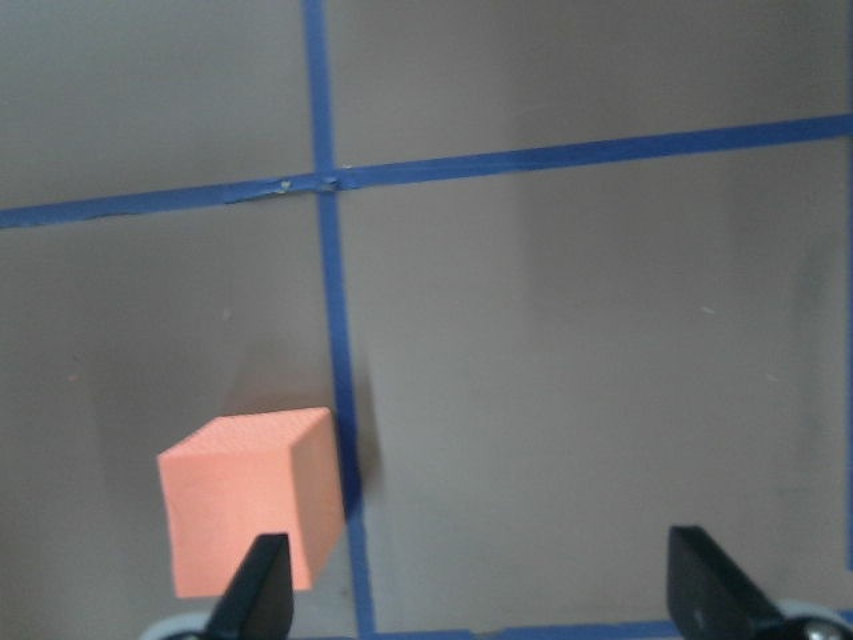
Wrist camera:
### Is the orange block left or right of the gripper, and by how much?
left 87 mm

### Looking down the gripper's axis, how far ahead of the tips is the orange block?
about 93 mm

